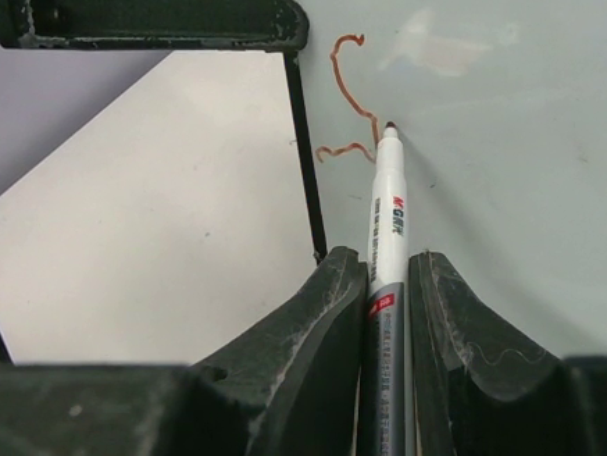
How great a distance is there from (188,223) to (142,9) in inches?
10.08

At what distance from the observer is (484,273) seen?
202 mm

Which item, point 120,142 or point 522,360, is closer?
point 522,360

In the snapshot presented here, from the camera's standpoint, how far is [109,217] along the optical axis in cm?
47.4

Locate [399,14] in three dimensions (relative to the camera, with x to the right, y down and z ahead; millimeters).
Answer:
(29, -64, 174)

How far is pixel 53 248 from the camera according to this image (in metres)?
0.484

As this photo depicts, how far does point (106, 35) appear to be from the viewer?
0.188 m

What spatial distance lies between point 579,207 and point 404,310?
0.251 feet

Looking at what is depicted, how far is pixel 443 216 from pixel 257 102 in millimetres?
293

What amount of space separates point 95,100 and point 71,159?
2.45 inches

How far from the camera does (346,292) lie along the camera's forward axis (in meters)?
0.110

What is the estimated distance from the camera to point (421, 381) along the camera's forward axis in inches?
3.65

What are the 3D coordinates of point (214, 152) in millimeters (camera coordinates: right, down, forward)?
(-63, -56, 458)

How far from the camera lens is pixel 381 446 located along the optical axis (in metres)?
0.099

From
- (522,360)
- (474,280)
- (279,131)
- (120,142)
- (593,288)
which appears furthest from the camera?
(120,142)

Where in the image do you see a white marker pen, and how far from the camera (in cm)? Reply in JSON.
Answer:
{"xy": [388, 217], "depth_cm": 15.3}

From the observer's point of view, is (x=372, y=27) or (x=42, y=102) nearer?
(x=372, y=27)

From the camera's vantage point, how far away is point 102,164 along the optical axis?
50.9cm
